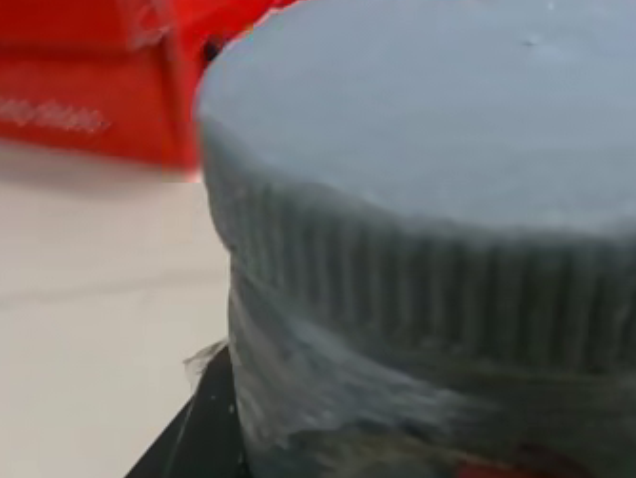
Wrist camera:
The photo places the spot at pixel (x=301, y=322) at a depth of 5.5 centimetres.
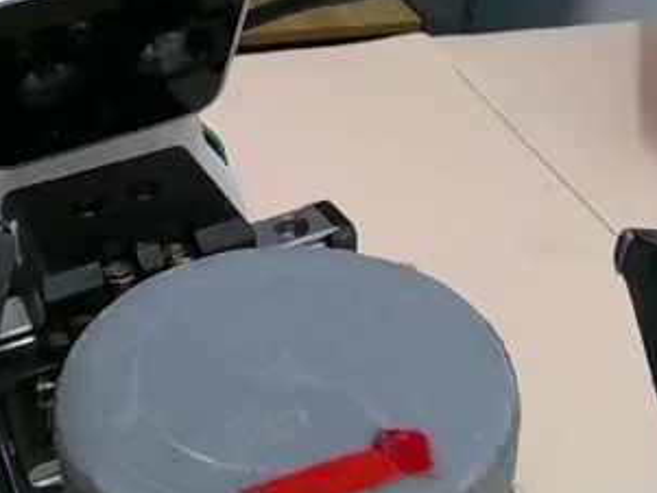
The photo places the spot at pixel (x=190, y=88) at a depth of 14.0 centimetres.
